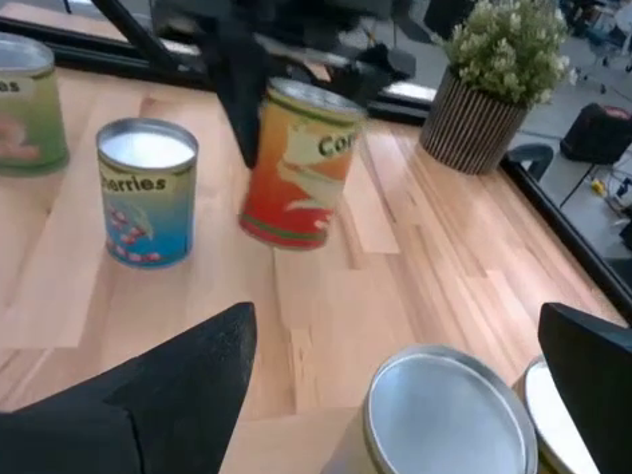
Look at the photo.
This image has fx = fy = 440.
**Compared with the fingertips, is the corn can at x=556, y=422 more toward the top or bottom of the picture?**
The corn can at x=556, y=422 is nearer the bottom of the picture than the fingertips.

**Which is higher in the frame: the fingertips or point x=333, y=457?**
In the frame, the fingertips appear higher than point x=333, y=457.

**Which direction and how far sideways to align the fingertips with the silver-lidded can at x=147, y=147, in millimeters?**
Just about 164 mm to the left.

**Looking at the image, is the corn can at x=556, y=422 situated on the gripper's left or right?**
I'd say right.

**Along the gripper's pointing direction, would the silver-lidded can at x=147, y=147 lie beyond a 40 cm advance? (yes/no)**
No.

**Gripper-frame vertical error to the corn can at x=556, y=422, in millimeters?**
It's 77 mm down.

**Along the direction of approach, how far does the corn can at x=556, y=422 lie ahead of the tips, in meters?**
Around 0.047 m forward.

